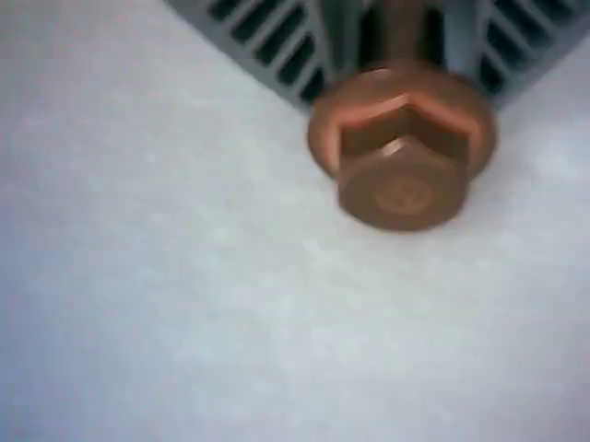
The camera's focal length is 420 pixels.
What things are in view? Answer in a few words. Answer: A copper-coloured bolt, grey slotted gripper fingers, a whitish surface
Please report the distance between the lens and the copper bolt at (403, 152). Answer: 62mm
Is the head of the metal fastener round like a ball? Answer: No, it's hexagonal.
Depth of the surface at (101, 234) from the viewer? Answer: 117mm
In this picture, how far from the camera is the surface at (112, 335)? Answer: 133mm
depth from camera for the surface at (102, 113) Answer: 103mm
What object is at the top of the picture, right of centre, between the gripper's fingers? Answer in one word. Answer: Bolt
